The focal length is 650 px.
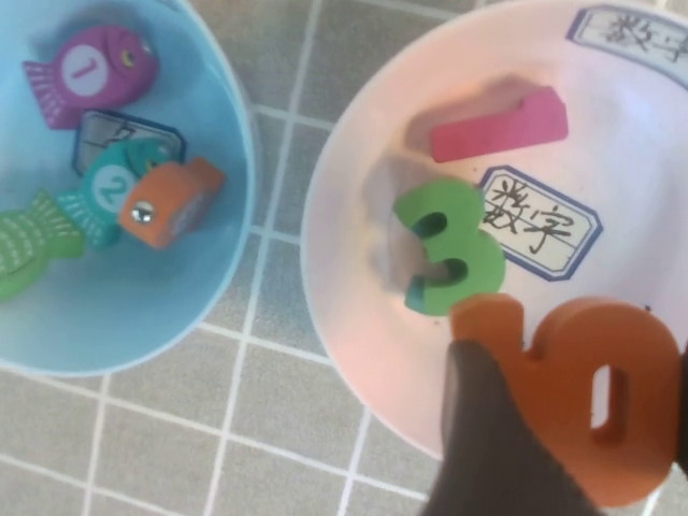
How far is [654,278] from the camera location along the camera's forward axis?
19.8 centimetres

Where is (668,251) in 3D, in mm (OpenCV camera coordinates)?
(99, -4, 195)

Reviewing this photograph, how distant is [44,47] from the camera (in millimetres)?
217

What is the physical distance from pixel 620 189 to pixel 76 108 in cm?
17.2

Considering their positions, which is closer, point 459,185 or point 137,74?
point 459,185

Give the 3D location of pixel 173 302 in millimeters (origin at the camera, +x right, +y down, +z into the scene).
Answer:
(-53, 12, 213)

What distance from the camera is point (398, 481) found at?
0.232m

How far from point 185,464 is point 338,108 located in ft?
0.475

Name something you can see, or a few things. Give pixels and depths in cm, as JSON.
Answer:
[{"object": "pink bar", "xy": [500, 126], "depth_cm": 18.8}, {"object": "bowl", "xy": [354, 215], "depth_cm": 20.1}]

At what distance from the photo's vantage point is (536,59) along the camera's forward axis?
18.2 cm

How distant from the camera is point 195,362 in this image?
0.239 meters

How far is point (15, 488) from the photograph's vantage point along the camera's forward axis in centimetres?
26.7

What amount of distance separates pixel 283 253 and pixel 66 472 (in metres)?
0.130

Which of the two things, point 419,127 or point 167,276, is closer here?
point 419,127

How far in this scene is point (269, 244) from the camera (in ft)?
0.731

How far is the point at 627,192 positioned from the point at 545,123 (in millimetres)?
34

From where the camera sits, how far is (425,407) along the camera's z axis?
0.619 feet

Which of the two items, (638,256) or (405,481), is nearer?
(638,256)
